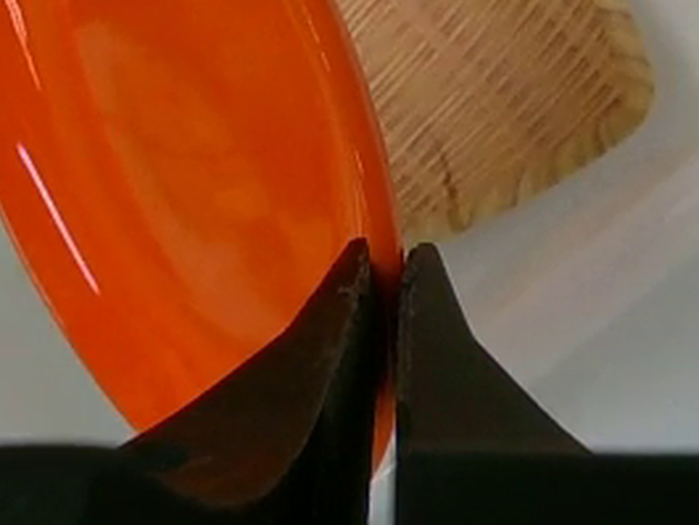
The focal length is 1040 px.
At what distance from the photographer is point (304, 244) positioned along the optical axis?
0.603 ft

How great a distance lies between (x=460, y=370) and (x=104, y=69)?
0.441 feet

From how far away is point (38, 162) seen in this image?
229mm

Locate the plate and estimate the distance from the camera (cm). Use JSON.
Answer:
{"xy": [135, 59], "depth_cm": 20.0}

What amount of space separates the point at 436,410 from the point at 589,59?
10.33 inches

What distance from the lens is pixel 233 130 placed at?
0.616 ft

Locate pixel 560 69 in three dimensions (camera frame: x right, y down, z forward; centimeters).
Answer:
(7.0, -6.4, 33.7)

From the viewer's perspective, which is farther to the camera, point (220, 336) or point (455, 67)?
point (455, 67)

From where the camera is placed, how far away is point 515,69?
0.34m

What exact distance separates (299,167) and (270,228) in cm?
1.7

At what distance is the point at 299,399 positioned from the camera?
91 mm

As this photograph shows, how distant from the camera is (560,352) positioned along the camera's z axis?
0.845 ft

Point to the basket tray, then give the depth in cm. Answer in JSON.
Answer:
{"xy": [465, 6], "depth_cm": 35.3}

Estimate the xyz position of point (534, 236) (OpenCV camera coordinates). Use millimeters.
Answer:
(69, -10, 382)

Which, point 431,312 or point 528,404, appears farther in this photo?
point 431,312

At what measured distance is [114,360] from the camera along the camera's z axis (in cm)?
22.7

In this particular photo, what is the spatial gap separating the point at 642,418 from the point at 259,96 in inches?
9.88

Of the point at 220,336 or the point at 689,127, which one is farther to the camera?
the point at 689,127

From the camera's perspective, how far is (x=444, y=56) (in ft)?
1.17
